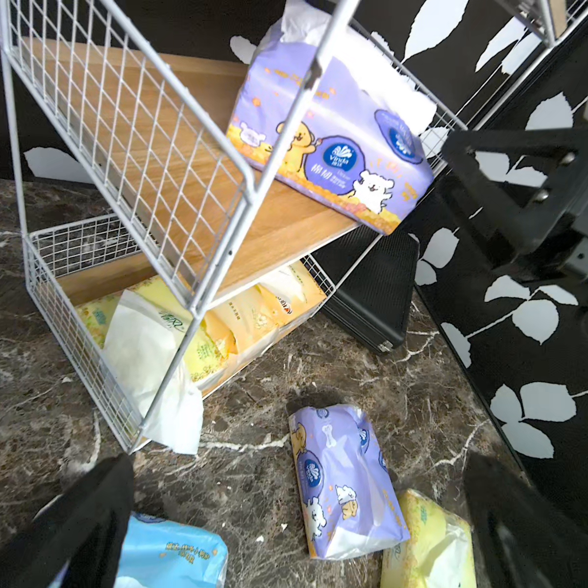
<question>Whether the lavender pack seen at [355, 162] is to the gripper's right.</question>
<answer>yes</answer>
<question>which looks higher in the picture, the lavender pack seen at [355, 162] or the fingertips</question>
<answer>The lavender pack seen at [355, 162] is higher in the picture.</answer>
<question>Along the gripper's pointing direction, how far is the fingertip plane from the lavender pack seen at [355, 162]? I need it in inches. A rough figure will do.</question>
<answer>7 in or so.</answer>
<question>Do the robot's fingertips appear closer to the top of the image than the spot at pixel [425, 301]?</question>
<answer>No.</answer>
